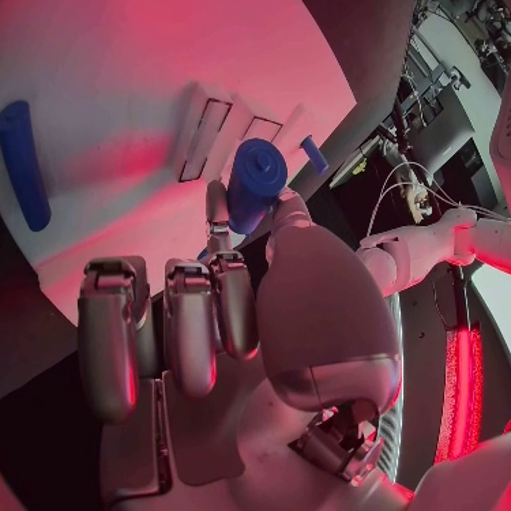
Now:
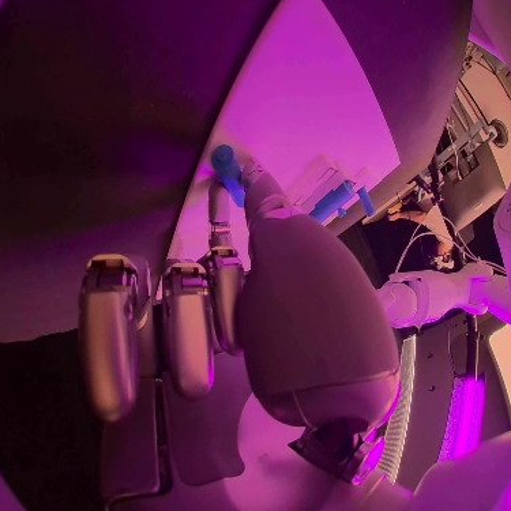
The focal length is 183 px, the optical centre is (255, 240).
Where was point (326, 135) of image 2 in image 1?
[181, 43]
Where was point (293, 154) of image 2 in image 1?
[128, 97]
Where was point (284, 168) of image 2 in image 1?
[127, 127]
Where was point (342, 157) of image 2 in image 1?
[246, 85]
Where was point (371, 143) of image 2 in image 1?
[297, 59]
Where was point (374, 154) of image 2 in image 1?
[310, 82]
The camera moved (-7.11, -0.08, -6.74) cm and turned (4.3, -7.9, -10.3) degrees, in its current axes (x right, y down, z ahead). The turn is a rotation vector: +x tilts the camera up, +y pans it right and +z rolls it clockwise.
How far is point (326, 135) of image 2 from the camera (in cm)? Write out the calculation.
In image 1: (181, 43)
Lens distortion: too large to triangulate
Depth ≈ 13.7 cm
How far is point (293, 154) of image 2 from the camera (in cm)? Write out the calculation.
In image 1: (128, 97)
Lens distortion: too large to triangulate
Depth ≈ 14.2 cm
